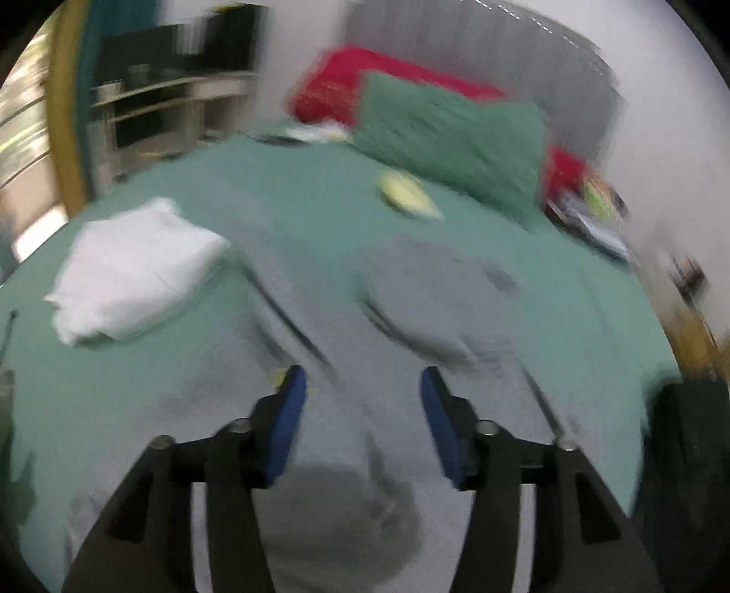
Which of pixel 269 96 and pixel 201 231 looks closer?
pixel 201 231

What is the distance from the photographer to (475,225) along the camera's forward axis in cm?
54.7

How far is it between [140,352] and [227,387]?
120mm

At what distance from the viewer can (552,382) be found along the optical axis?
0.934ft

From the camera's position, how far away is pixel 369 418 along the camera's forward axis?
22.6 cm

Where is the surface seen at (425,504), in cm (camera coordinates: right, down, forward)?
(5.2, 15.6, 17.8)

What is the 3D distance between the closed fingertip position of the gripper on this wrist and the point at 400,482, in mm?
124

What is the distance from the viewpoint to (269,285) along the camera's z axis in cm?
32.7

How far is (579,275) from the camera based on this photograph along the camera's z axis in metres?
0.51

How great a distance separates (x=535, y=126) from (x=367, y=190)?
501 mm

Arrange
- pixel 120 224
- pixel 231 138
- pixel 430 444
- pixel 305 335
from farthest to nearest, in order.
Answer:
pixel 231 138 > pixel 120 224 > pixel 305 335 > pixel 430 444

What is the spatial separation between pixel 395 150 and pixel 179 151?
124.9 centimetres

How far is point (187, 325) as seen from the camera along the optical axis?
267mm

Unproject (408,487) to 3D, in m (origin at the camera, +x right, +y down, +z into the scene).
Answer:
(0.038, 0.143, 0.187)

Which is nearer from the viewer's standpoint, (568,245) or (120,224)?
(120,224)

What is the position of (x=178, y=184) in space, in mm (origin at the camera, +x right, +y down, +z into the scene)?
(-392, -258, 487)

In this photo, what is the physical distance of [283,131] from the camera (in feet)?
2.72

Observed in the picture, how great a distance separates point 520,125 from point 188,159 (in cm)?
88.3

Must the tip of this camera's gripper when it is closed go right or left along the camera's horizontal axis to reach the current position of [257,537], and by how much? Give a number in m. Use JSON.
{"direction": "left", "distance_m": 0.022}

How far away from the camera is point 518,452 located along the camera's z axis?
6.3 centimetres

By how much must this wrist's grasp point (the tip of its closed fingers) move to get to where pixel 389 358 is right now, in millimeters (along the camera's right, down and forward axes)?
(28, 16, 142)

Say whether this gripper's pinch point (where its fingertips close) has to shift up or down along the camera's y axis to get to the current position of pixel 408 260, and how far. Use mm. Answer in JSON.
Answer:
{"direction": "up", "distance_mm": 92}

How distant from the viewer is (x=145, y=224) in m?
0.30

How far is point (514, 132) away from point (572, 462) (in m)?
0.78

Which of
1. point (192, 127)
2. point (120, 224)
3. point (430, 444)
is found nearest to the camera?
point (430, 444)

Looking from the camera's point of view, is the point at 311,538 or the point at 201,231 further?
the point at 201,231
